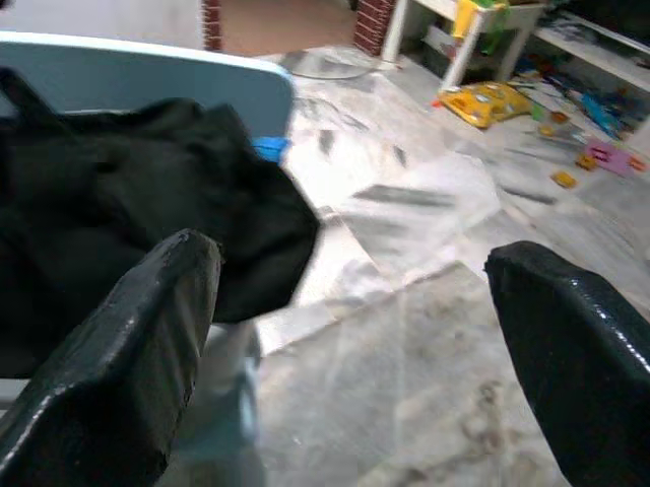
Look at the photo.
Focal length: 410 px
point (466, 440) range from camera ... 32.5 inches.
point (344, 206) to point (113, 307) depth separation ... 45.0 inches.
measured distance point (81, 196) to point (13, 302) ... 3.2 inches.
